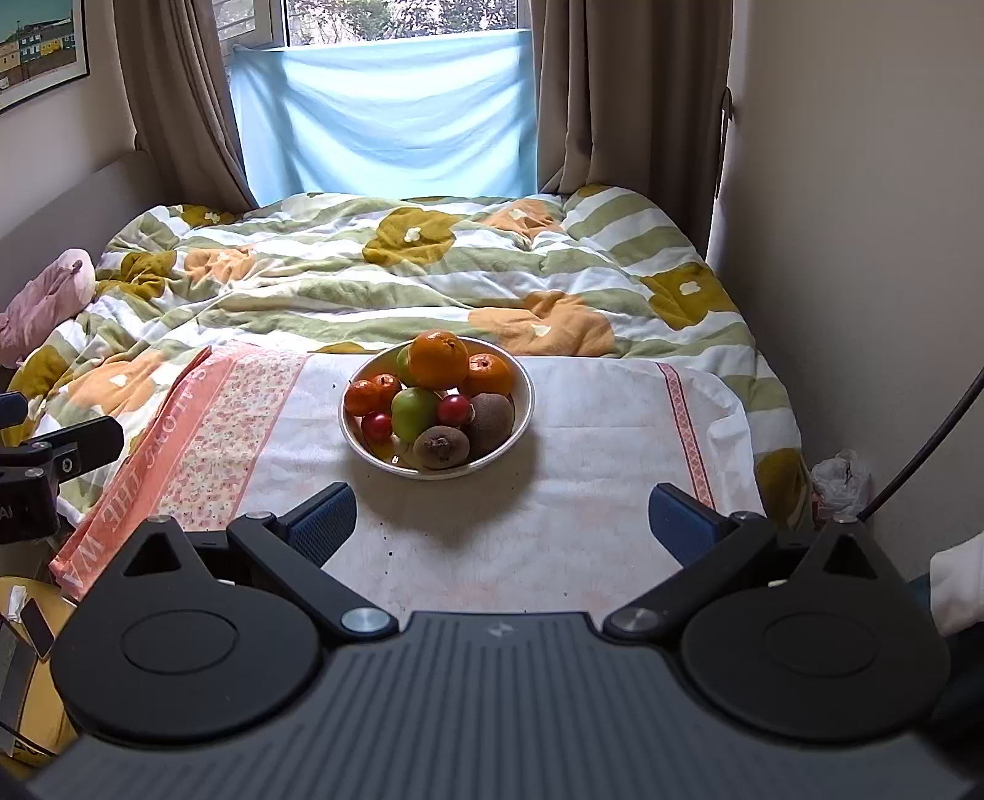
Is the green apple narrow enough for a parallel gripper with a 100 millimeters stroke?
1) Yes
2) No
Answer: 1)
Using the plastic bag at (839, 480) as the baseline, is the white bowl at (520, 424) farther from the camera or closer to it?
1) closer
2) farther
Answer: 1)
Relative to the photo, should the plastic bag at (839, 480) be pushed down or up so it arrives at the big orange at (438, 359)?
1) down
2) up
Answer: 2)
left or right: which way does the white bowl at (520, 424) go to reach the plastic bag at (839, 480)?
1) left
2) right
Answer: 2)
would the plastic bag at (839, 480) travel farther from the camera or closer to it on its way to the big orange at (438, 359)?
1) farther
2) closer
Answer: 2)
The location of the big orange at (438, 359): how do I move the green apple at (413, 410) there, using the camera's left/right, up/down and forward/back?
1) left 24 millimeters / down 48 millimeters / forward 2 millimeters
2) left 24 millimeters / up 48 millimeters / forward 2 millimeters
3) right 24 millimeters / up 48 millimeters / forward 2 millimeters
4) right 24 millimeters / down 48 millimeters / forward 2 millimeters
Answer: 3)
